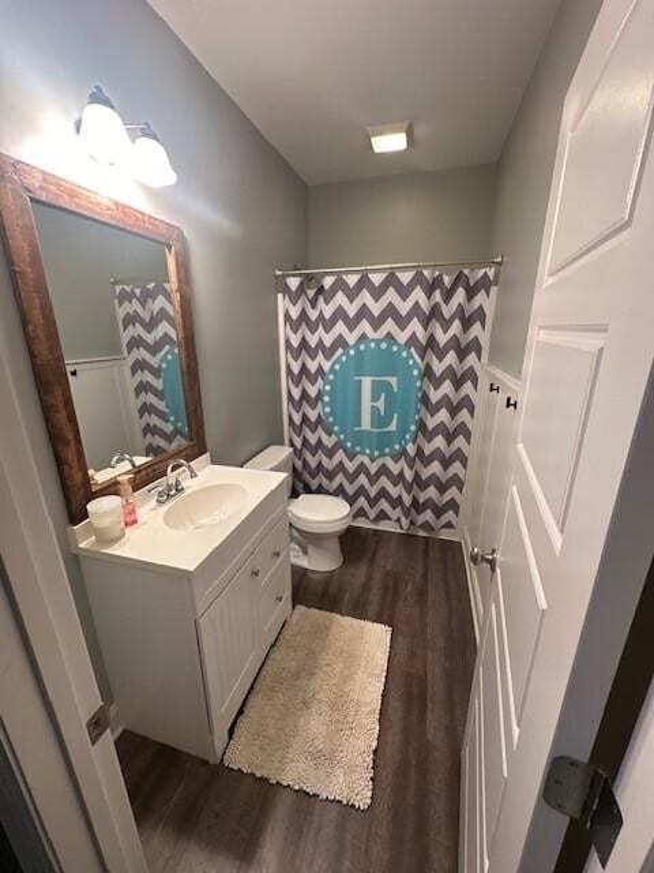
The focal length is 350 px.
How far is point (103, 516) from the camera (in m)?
1.131
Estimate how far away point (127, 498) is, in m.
1.255
